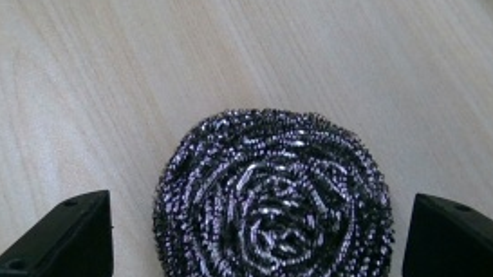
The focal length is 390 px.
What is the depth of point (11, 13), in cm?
14.2
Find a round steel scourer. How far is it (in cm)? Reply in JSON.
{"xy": [275, 221], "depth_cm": 9.0}
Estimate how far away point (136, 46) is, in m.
0.14
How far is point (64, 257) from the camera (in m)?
0.07
